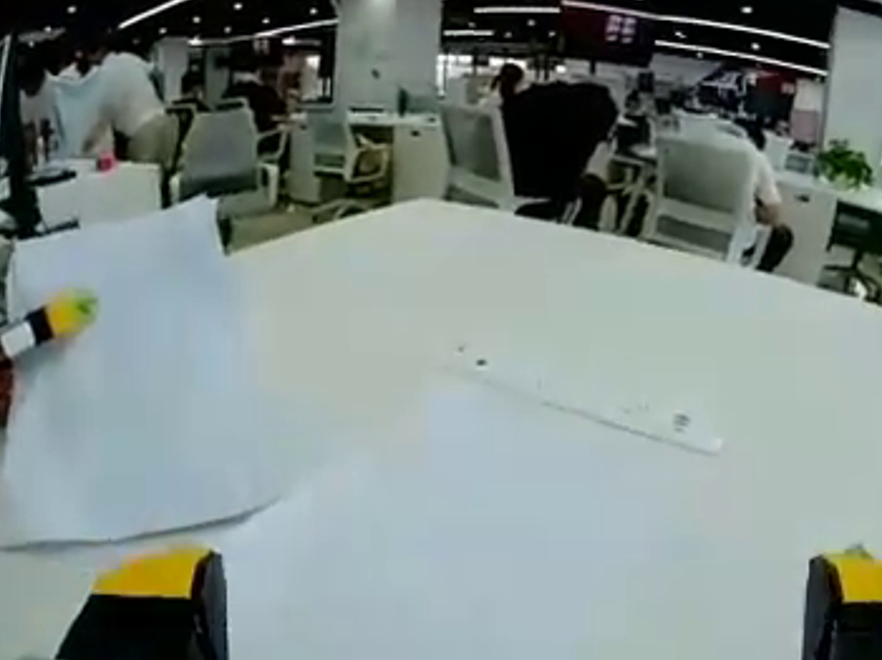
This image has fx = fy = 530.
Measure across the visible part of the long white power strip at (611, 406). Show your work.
True span ≈ 26.4 cm
Opposite edges: (452, 360), (721, 438)
Apparent span = √((721 − 452)² + (438 − 360)²) = 280 px
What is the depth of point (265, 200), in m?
2.81
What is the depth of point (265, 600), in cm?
24.6
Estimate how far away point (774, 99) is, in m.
5.21
